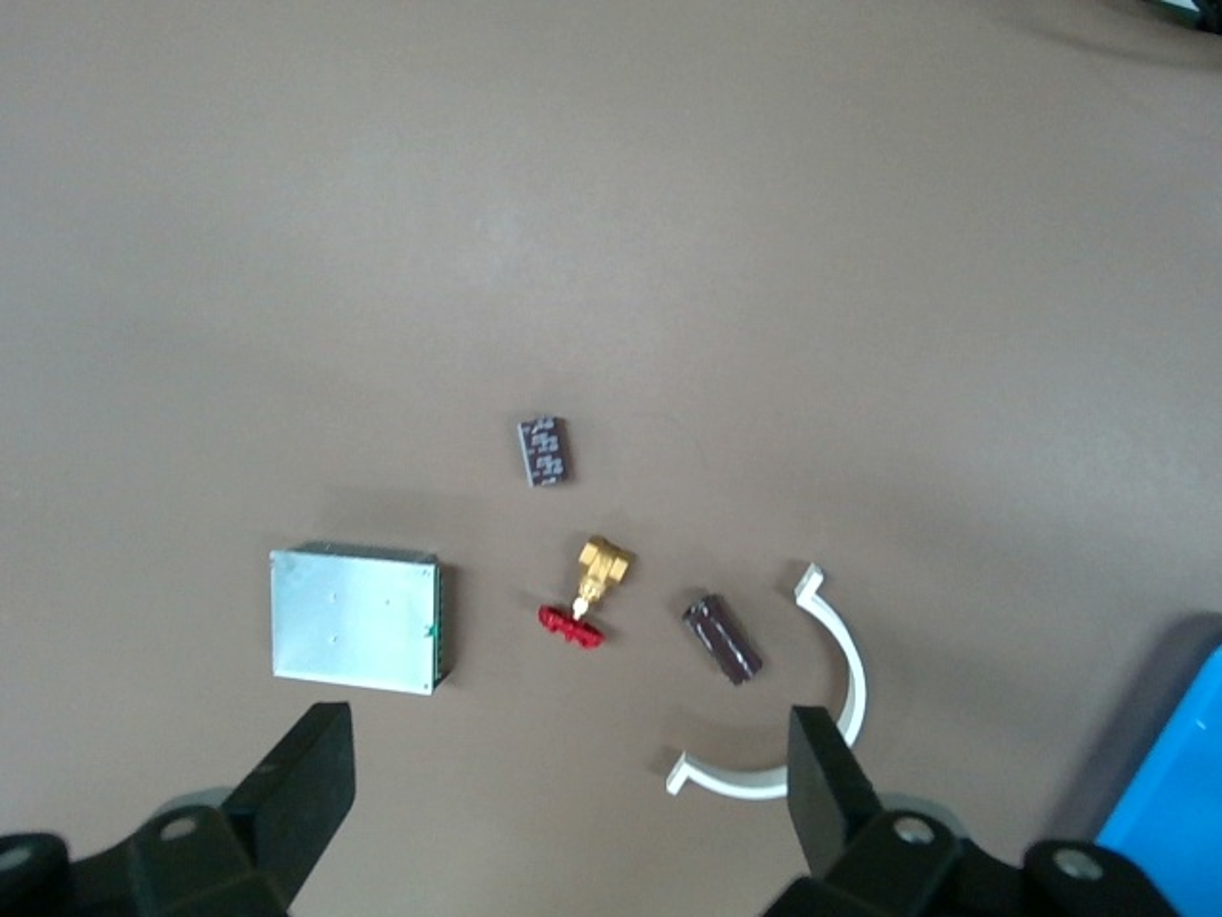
Query: Is a rightward sweep from the image centre the one that risks meeting the silver-grey box located at (358, 618)?
Result: No.
Query: With x increasing rightward, is the step dx from the image centre to the silver-grey box located at (358, 618) positive?
Result: No.
Query: Suppose the photo is turned upside down. Does the grey patterned chip located at (547, 451) end up nearer the top than the dark brown block located at (722, 639)?
Result: No.
